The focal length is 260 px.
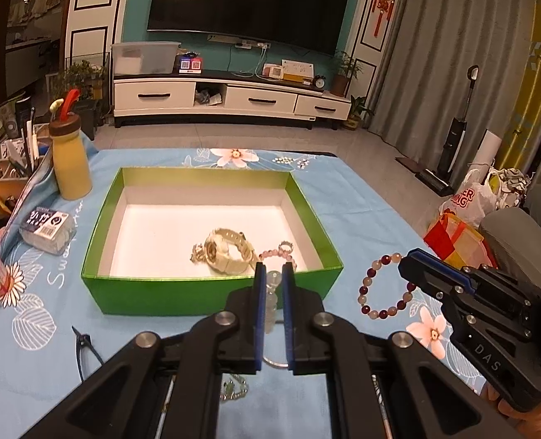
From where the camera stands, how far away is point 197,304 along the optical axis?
25.0 centimetres

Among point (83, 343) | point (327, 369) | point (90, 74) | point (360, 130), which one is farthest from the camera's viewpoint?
point (360, 130)

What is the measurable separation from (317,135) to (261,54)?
34.83 inches

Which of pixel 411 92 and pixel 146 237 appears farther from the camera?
pixel 411 92

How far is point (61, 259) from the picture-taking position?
263 millimetres

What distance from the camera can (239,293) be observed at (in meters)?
0.098

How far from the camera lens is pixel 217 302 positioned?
0.255 metres

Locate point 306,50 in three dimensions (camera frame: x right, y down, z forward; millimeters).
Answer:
(322, -1522, 1917)

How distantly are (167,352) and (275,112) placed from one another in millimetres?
2099

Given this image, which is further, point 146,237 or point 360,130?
point 360,130

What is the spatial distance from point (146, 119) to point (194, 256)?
1.753 m

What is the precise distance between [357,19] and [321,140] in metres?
1.376

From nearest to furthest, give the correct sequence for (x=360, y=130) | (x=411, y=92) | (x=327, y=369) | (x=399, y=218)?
1. (x=327, y=369)
2. (x=399, y=218)
3. (x=411, y=92)
4. (x=360, y=130)

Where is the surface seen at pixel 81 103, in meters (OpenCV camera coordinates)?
(-1.335, -0.786, 1.278)

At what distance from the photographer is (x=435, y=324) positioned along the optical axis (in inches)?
12.05

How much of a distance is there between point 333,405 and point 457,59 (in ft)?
8.711

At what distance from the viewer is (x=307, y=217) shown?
35.4cm

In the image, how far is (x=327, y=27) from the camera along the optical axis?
5.810 ft

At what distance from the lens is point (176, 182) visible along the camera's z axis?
1.218 feet

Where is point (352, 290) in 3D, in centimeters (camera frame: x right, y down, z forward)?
(11.5, 10.2, 34.0)

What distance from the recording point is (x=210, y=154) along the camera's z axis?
556mm

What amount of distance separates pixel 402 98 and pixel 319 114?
1000 millimetres

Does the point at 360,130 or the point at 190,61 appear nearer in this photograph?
the point at 190,61
